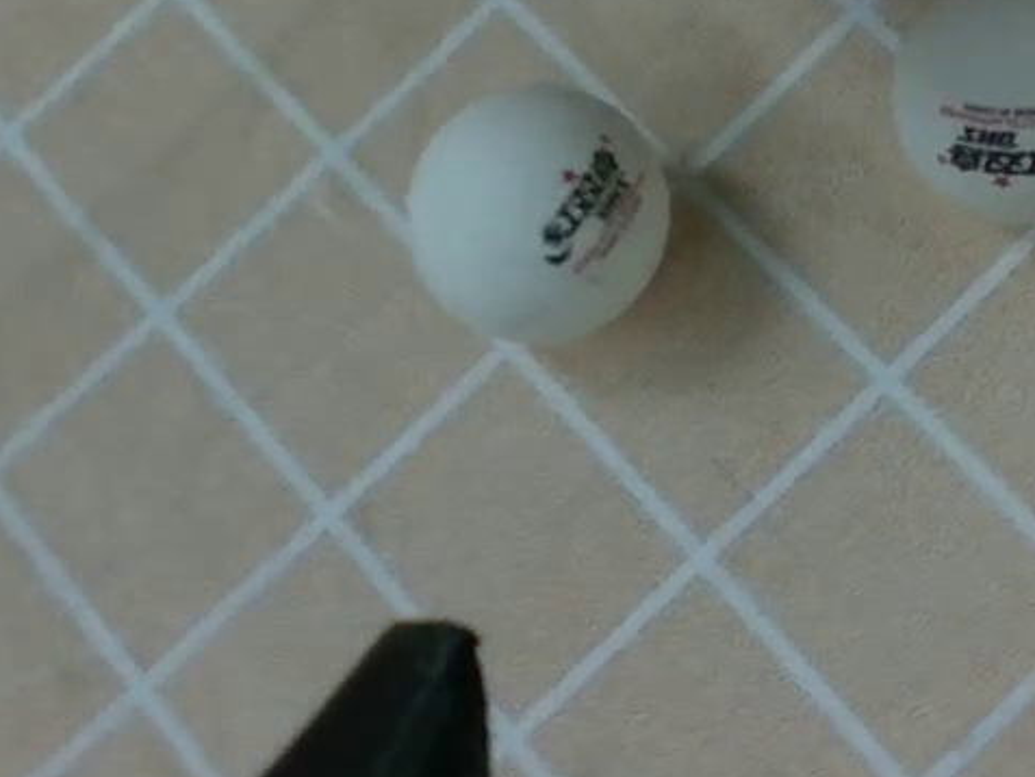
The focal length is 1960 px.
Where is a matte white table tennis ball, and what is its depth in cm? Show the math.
Position in the image: (534, 205)
Opposite edges: (422, 156), (655, 273)
Size in the image = sqrt((655 - 422)^2 + (273 - 156)^2) = 261 px
Actual size: about 3.9 cm
Depth = focal length * actual size / size in the image = 1960 * 3.9 / 261 = 29.3 cm
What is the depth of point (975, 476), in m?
0.299
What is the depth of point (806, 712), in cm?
29.4
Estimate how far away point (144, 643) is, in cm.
31.7
